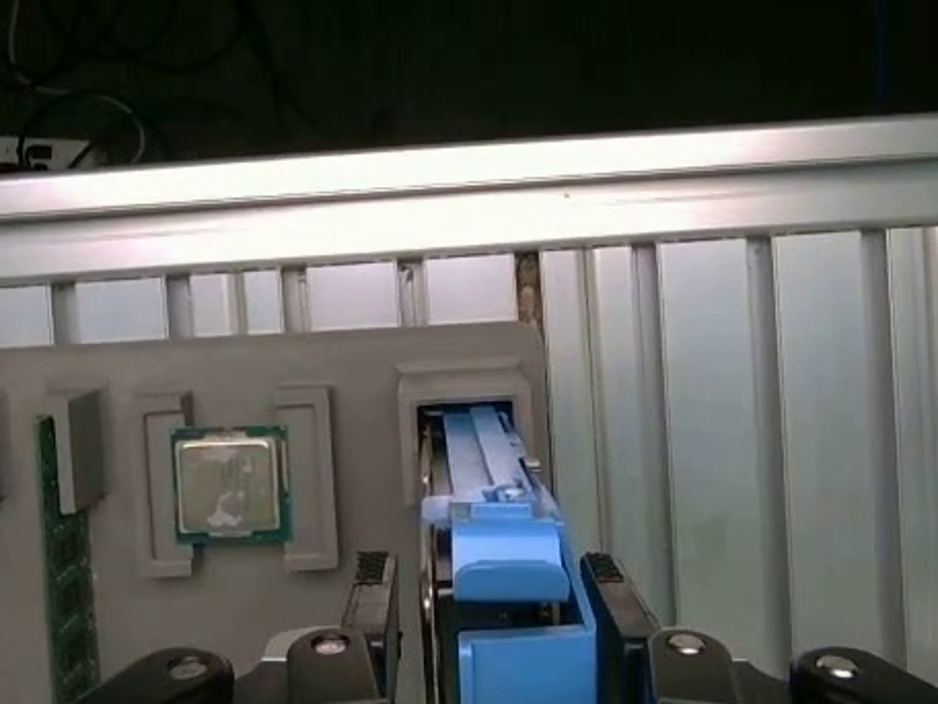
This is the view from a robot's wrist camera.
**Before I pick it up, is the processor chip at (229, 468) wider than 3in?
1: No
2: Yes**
1

